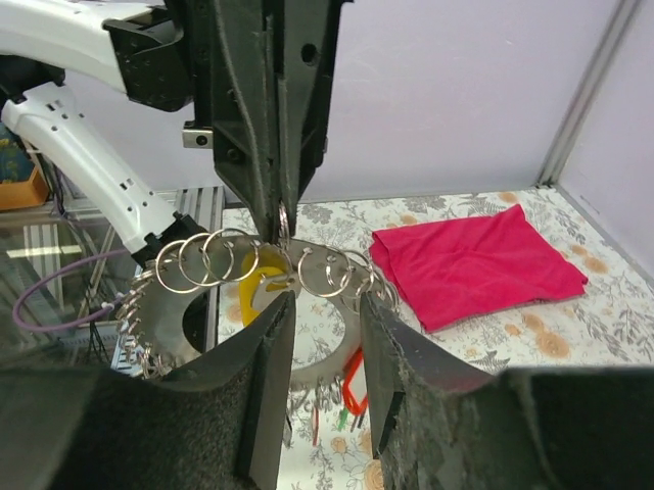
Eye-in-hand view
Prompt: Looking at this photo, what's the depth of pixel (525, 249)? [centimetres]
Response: approximately 69.0 cm

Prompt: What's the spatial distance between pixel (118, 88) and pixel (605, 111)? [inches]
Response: approximately 32.7 in

